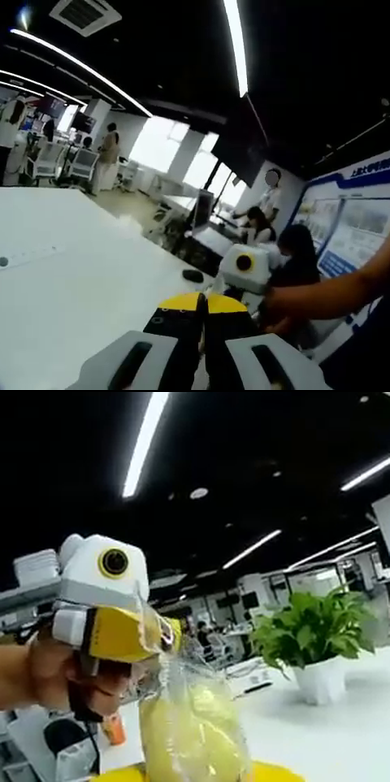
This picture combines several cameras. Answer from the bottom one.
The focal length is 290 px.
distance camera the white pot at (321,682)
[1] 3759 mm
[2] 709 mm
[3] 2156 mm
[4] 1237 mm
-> [2] 709 mm
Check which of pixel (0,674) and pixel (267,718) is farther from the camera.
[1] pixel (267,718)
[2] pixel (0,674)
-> [1] pixel (267,718)
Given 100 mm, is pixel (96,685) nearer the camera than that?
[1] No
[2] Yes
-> [1] No
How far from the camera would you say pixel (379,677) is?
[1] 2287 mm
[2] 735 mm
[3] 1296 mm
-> [2] 735 mm
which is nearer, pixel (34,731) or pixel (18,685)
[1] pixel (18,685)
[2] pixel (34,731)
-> [1] pixel (18,685)
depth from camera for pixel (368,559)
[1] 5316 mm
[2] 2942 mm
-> [1] 5316 mm
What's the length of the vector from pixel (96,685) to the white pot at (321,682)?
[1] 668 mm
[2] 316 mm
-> [1] 668 mm
